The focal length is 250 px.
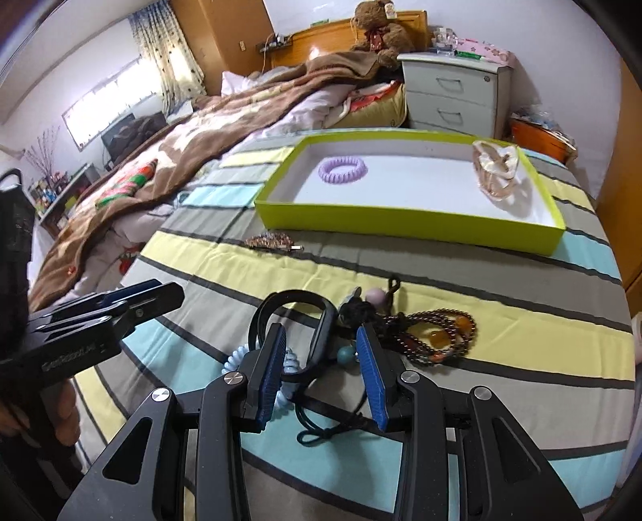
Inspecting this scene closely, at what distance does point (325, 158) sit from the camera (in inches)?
12.06

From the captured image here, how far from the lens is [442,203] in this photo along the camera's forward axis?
20.8 centimetres

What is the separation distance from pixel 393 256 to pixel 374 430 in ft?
0.416

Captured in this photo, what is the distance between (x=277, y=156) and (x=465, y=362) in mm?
357

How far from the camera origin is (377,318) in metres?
0.139

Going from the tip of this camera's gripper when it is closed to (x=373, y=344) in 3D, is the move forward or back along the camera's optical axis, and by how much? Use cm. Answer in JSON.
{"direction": "back", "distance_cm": 3.0}

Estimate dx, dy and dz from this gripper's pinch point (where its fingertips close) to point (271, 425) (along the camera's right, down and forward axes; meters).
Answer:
(-0.031, 0.061, 0.001)

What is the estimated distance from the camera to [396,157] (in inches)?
10.71

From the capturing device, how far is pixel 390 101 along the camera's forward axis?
2.658 ft

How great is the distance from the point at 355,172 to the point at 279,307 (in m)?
0.172

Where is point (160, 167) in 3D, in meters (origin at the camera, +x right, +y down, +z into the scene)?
(-0.567, -0.364, 0.693)

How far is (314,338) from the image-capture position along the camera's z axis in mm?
145

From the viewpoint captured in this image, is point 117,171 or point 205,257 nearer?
point 205,257

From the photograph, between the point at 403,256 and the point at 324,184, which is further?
the point at 324,184

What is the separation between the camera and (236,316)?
0.187 metres

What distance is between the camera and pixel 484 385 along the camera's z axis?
11.3 cm

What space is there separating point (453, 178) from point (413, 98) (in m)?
0.861

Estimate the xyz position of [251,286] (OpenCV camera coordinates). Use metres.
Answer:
(-0.057, 0.015, 0.202)

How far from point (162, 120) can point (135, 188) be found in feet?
6.286

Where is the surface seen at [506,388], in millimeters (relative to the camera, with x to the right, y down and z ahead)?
(115, 74, 105)

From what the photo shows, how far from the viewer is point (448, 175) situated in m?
0.232

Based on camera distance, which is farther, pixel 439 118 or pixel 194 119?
pixel 194 119

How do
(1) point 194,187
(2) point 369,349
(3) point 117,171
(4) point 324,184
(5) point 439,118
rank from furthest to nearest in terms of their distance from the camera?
1. (3) point 117,171
2. (5) point 439,118
3. (1) point 194,187
4. (4) point 324,184
5. (2) point 369,349

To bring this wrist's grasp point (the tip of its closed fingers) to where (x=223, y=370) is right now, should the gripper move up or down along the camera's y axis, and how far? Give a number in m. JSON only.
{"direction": "down", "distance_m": 0.036}

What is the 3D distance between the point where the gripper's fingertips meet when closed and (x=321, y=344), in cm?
1.3

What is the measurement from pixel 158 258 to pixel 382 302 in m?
0.275

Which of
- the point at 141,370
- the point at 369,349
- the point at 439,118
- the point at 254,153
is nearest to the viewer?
the point at 369,349
